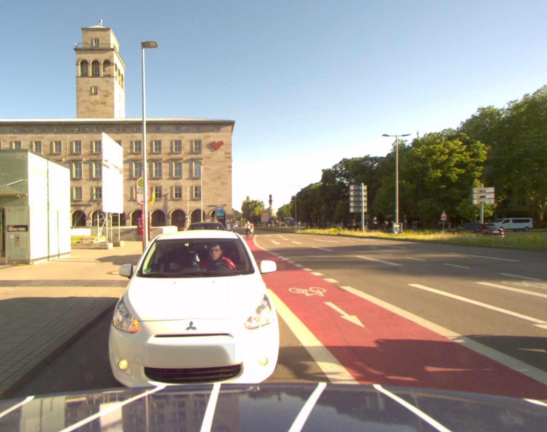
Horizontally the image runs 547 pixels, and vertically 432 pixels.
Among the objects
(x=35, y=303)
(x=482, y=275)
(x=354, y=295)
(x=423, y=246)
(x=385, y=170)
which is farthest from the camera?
(x=385, y=170)

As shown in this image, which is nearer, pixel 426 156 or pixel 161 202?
pixel 161 202

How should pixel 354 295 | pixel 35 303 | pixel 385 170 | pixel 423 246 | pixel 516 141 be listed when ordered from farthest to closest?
pixel 385 170 → pixel 516 141 → pixel 423 246 → pixel 354 295 → pixel 35 303

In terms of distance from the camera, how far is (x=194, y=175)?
178ft

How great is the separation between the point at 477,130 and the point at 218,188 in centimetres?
5399

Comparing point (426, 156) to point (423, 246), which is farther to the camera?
point (426, 156)

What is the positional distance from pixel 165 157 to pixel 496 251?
48935mm

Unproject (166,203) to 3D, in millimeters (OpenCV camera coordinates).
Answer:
(-19558, -2187, 53375)

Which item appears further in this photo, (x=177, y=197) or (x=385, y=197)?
(x=385, y=197)

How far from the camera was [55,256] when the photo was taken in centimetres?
1170

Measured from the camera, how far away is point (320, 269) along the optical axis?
11153mm

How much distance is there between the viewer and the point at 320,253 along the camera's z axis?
53.9 feet

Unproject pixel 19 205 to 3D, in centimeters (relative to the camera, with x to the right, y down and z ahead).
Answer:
(-916, -39, 977)

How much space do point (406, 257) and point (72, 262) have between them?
14172 mm

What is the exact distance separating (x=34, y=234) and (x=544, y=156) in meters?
70.8

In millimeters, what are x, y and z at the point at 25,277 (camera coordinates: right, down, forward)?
(-7534, 1847, 8171)

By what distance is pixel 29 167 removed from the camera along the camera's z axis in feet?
32.7

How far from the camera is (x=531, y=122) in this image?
65.6 metres

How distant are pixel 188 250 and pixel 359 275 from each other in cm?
710

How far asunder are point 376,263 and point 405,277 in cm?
292

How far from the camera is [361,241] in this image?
79.3 ft

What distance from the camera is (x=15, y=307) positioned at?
525cm

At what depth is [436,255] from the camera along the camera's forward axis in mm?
14920
